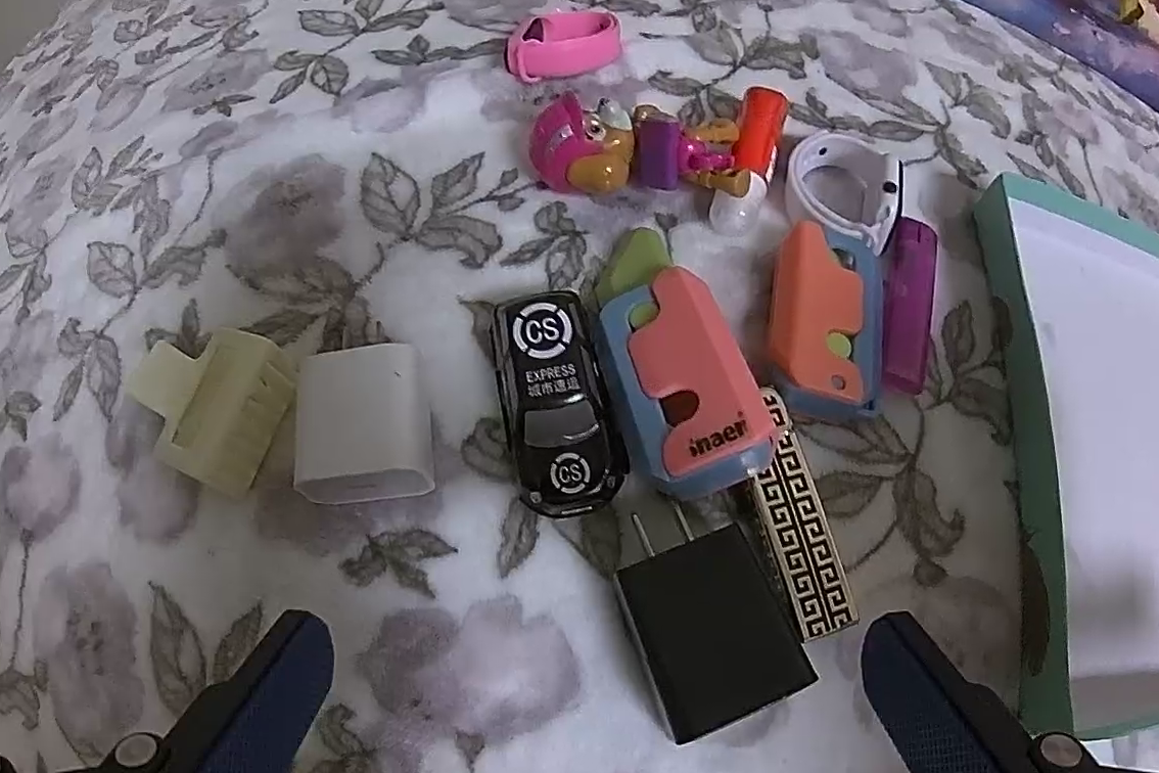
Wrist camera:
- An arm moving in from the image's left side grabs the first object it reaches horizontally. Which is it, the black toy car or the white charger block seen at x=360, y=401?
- the white charger block
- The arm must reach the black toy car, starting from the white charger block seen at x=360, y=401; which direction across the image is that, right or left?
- right
